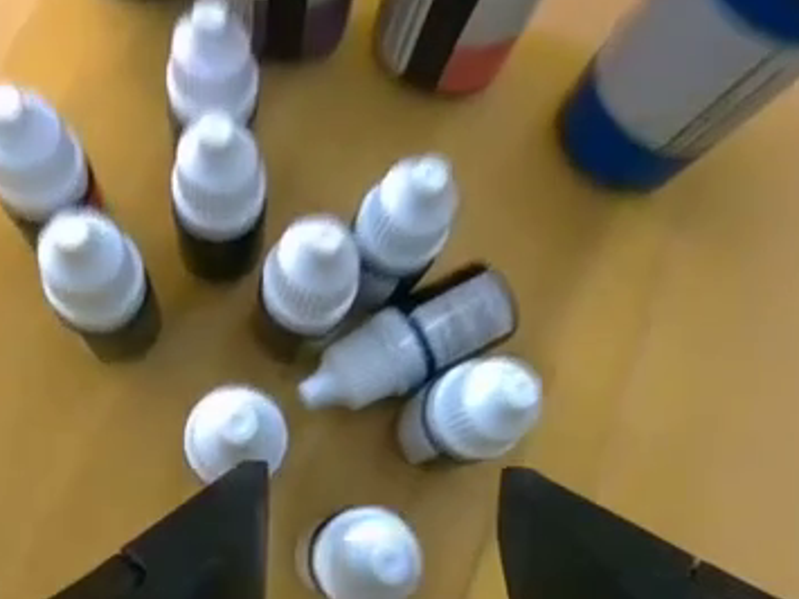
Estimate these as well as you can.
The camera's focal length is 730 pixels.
(1) If you reflected this image in a mirror held along its side edge, would the reflection show the small bottle located at <97, 291> to the right or left of the tiny bottle located at <469, 415>?
Solution: right
(2) To widen the gap between the tiny bottle located at <469, 415> and the small bottle located at <97, 291> by nudging only the small bottle located at <97, 291>, which side of the small bottle located at <97, 291> do you touch, right or left, in the camera's view?
Solution: right
